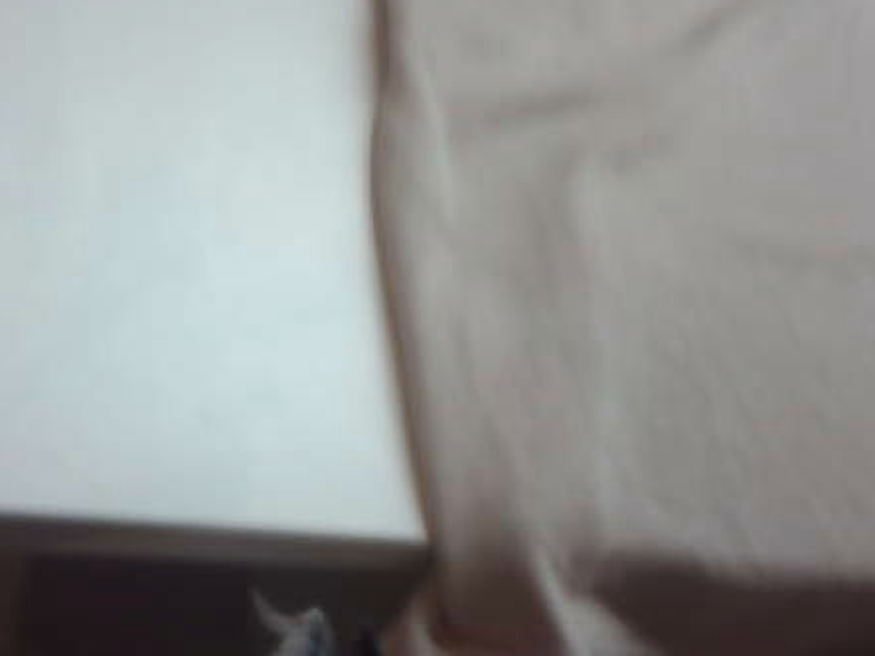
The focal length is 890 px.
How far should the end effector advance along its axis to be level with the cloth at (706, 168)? 26.9 cm
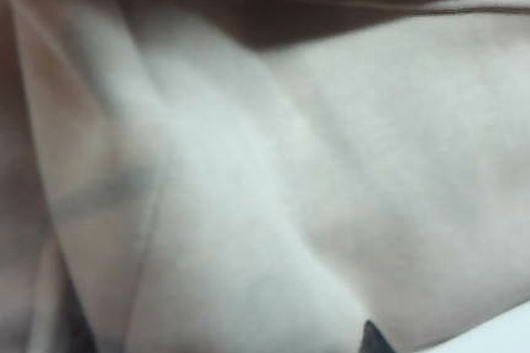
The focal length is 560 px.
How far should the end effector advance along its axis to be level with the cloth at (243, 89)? 4.1 cm
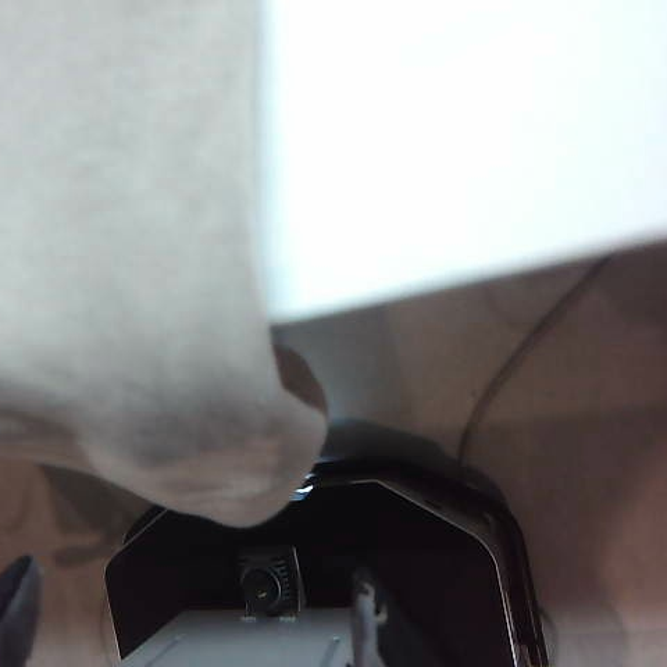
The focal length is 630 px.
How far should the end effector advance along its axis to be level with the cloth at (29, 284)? 3.1 cm
